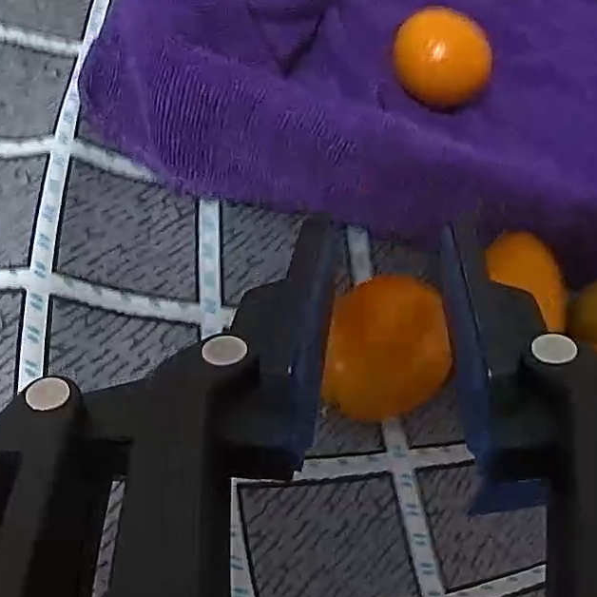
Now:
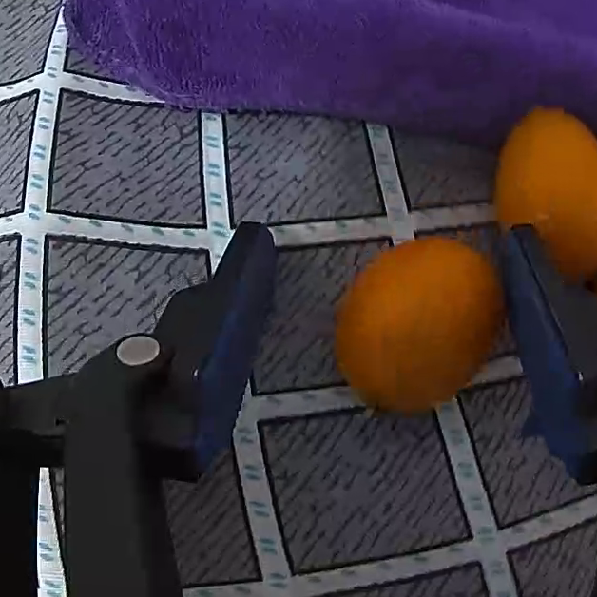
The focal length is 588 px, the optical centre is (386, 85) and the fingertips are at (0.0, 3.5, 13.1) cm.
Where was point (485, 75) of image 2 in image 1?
[463, 197]
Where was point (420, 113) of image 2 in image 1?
[398, 224]
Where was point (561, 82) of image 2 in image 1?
[526, 205]
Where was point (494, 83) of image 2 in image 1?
[470, 204]
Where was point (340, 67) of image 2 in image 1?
[336, 178]
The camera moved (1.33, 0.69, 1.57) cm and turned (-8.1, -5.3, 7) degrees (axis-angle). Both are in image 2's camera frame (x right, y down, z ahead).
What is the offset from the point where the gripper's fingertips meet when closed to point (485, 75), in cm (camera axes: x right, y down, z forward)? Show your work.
Match in image 1: (463, 197)
Lens distortion: small
With the camera's turn undone = (463, 197) rotated by (8.1, 5.3, -7) degrees = (526, 100)
Disparity in x = 526 − 485 = 41 px
Pixels from centre = 526 − 386 = 140 px
Depth = (focal length × move right − pixels from centre × move ahead) / disparity = (588 × 1.33 − 140 × 1.57) / 41 = (782.04 − 219.8) / 41 = 562.24 / 41 = 13.7 cm
Right of the camera = (x − centre x) × depth / focal length = (485 − 386) × 13.7 / 588 = 2.3 cm
Down from the camera = (y − centre y) × depth / focal length = (75 − 85) × 13.7 / 588 = -0.2 cm
Offset = (right, down, depth) − fingertips = (2.3, -0.2, 13.7) − (0.0, 3.5, 13.1) = (2.3, -3.7, 0.6) cm
Between the fingers? no
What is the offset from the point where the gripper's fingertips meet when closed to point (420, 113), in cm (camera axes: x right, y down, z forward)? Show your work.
Match in image 1: (398, 224)
Lens distortion: small
With the camera's turn undone = (398, 224) rotated by (8.1, 5.3, -7) degrees = (463, 134)
Disparity in x = 463 − 420 = 43 px
Pixels from centre = 463 − 386 = 77 px
Depth = (focal length × move right − pixels from centre × move ahead) / disparity = (588 × 1.33 − 77 × 1.57) / 43 = (782.04 − 120.89) / 43 = 661.15 / 43 = 15.4 cm
Right of the camera = (x − centre x) × depth / focal length = (420 − 386) × 15.4 / 588 = 0.9 cm
Down from the camera = (y − centre y) × depth / focal length = (113 − 85) × 15.4 / 588 = 0.7 cm
Offset = (right, down, depth) − fingertips = (0.9, 0.7, 15.4) − (0.0, 3.5, 13.1) = (0.9, -2.8, 2.3) cm
Between the fingers? no
